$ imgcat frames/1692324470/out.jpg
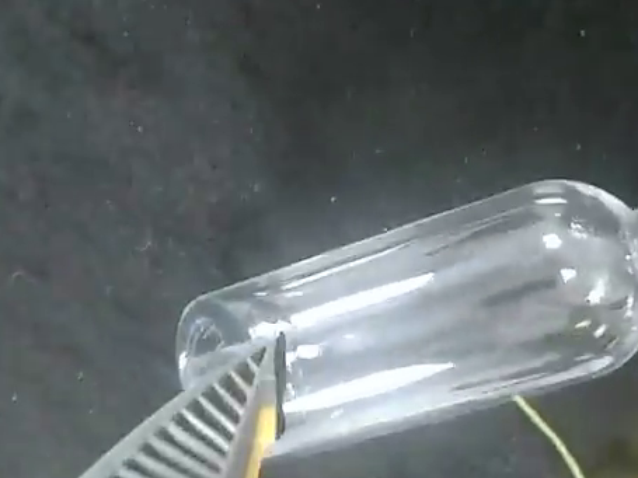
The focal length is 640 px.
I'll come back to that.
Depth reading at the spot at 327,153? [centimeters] 15.1 centimeters
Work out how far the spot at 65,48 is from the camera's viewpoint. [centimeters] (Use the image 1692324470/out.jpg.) 15.4 centimeters
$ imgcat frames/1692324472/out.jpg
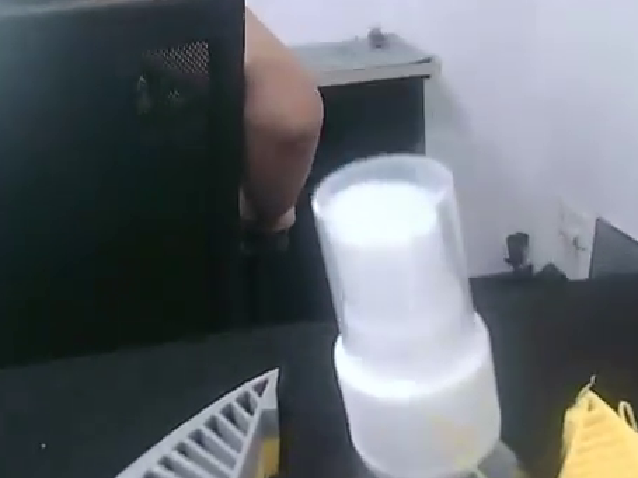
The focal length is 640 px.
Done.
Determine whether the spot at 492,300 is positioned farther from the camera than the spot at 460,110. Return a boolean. false
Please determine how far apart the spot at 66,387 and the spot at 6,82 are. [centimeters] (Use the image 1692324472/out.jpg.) 24.5 centimeters
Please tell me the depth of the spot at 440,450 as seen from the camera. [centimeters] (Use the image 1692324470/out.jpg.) 17.4 centimeters
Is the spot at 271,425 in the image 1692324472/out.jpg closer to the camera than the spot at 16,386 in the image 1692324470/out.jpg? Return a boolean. true
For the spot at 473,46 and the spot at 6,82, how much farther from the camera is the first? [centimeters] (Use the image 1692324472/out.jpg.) 109.9 centimeters
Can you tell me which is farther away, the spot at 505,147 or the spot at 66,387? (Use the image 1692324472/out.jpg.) the spot at 505,147
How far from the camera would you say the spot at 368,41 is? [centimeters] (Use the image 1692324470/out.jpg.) 14.1 centimeters
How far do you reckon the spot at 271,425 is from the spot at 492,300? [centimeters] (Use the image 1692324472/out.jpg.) 27.0 centimeters
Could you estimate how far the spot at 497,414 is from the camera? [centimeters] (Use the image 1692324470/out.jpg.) 16.7 centimeters
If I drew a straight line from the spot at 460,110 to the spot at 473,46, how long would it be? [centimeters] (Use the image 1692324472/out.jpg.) 15.5 centimeters
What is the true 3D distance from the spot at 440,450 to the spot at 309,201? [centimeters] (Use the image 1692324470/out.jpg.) 7.9 centimeters
